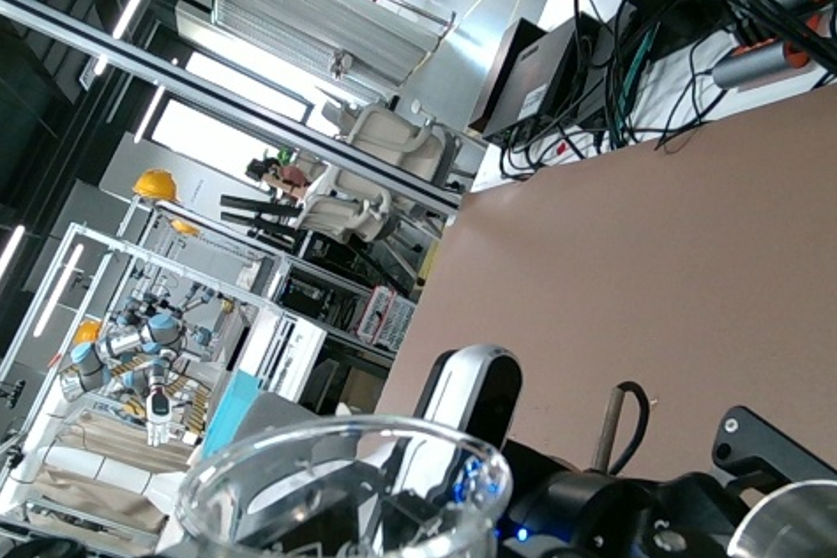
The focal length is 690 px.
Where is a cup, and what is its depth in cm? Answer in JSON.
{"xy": [343, 530], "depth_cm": 14.0}
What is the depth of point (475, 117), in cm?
134.2
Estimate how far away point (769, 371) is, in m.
0.495
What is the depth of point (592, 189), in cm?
87.4
